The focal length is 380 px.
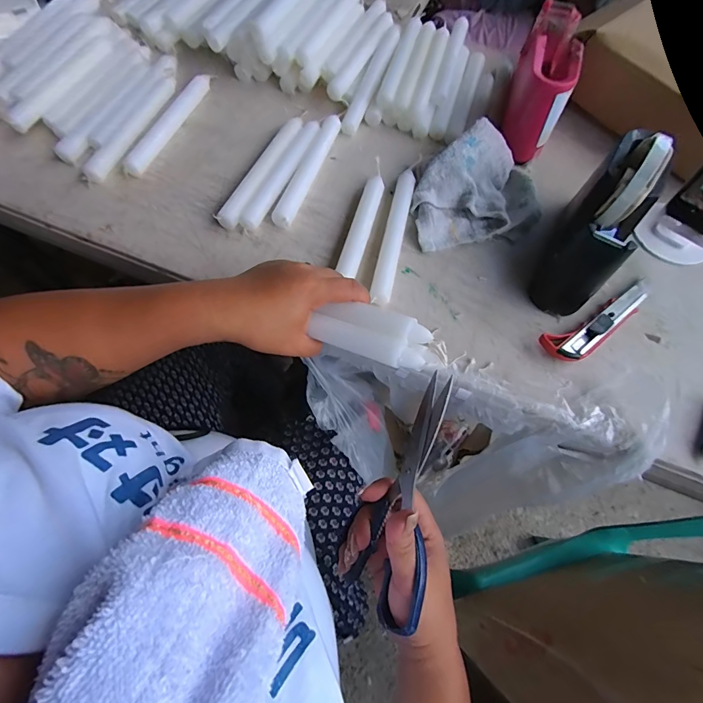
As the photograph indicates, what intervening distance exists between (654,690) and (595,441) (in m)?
0.18

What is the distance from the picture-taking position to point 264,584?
19.1cm

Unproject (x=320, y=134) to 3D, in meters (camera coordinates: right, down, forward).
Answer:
(-0.040, -0.282, 0.496)

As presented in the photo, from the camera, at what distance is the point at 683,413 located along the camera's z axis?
372mm

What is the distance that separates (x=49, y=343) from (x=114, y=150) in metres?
0.30

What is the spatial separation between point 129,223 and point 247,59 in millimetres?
301

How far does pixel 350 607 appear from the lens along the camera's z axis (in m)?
0.41

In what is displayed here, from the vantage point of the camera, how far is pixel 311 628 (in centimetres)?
21.1

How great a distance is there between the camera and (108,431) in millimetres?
240

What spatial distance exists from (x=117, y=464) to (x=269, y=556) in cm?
10.4

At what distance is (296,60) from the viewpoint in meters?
0.51

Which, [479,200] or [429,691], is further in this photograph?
[479,200]

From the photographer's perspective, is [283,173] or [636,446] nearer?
[636,446]

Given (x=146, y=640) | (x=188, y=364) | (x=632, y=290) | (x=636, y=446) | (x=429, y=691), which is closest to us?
(x=146, y=640)

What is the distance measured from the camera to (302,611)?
0.21m

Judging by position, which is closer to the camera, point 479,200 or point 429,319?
point 429,319

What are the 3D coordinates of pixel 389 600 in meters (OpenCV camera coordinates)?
(0.027, 0.177, 0.271)

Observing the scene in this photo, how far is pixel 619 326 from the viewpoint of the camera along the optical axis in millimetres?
403

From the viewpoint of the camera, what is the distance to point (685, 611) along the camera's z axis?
1.177ft

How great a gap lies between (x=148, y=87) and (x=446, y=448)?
2.258ft

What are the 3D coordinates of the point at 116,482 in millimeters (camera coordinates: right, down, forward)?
(-131, 73, 213)

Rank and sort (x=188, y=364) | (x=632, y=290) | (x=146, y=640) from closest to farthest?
(x=146, y=640) → (x=632, y=290) → (x=188, y=364)

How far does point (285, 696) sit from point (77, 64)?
70.6 cm
